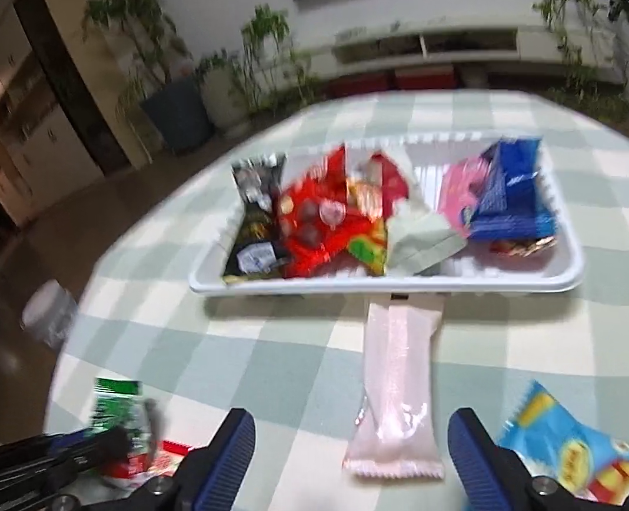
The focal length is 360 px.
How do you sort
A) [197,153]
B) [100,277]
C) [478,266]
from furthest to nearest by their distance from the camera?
[197,153] → [100,277] → [478,266]

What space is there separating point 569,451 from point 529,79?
7.035 feet

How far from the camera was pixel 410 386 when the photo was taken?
15.5 centimetres

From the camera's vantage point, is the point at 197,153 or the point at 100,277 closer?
the point at 100,277

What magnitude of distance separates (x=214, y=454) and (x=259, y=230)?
0.187 meters

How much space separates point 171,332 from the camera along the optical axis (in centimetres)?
28.4

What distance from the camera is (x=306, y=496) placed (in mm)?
151

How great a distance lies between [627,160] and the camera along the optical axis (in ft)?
0.836

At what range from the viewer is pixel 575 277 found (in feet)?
0.498

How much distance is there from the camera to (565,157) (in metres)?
0.282

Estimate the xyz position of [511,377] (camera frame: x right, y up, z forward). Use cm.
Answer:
(10.3, -6.1, 16.1)

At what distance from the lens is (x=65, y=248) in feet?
7.056

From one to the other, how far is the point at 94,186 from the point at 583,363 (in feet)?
11.998

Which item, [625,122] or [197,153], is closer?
[625,122]

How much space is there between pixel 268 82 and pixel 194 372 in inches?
80.44

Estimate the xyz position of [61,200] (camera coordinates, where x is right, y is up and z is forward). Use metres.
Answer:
(-2.784, 0.738, 3.254)

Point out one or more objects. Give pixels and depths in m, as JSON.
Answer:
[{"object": "green packet", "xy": [122, 412], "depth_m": 0.196}, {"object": "pale pink wrapper", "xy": [393, 402], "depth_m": 0.150}, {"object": "blue bag", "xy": [583, 461], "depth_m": 0.090}]

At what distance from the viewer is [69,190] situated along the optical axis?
10.092ft
